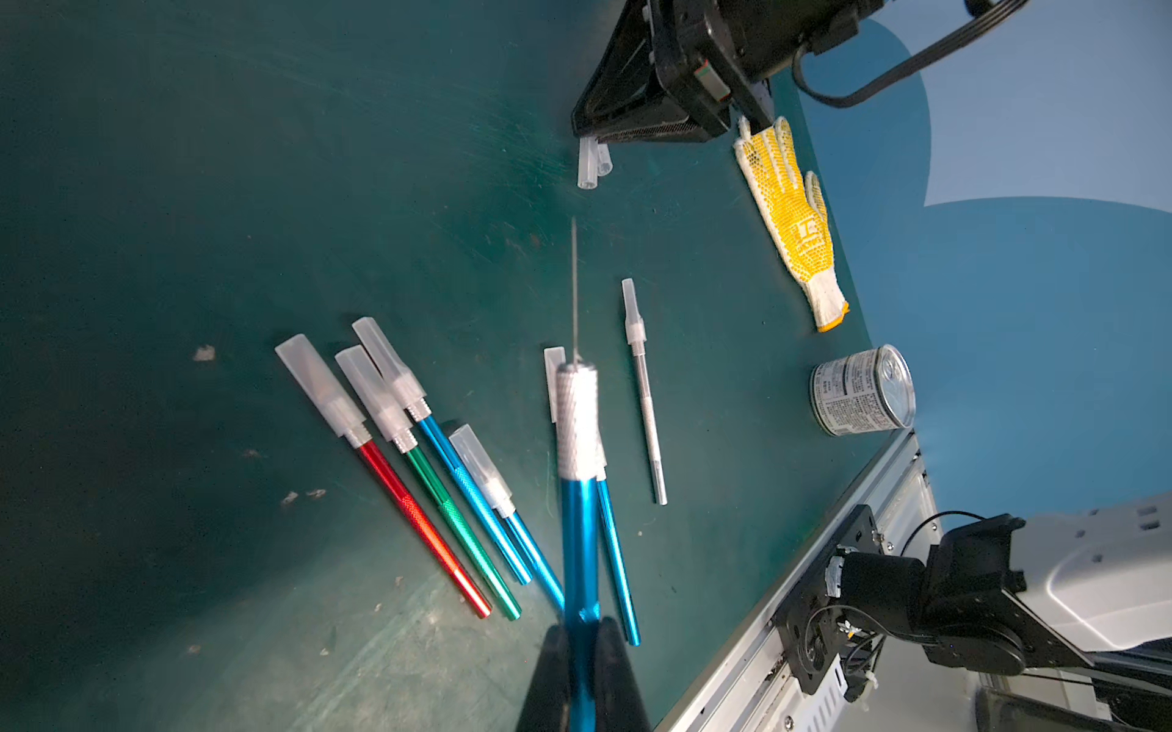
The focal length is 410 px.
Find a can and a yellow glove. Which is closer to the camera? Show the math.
Can: pixel (860, 387), depth ≈ 37.3 cm
Yellow glove: pixel (791, 204), depth ≈ 41.5 cm
Comparison: 37.3 < 41.5
Closer: can
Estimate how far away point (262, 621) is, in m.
0.149
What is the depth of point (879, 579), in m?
0.335
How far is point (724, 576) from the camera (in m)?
0.296
